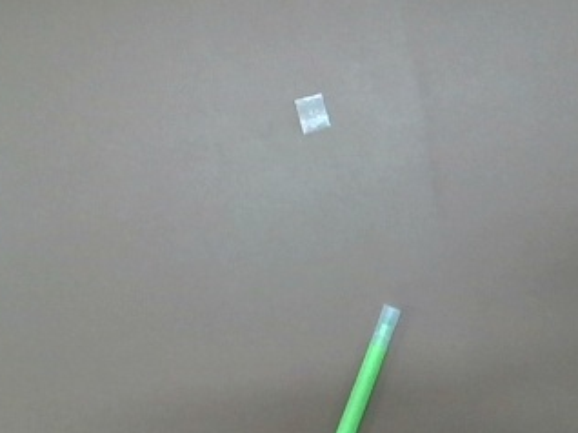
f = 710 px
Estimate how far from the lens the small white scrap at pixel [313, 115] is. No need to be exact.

60 cm

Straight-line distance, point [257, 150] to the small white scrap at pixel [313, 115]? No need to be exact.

6 cm

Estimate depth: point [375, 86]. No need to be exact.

59 cm

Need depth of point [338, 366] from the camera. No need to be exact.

60 cm

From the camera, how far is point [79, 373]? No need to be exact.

61 cm

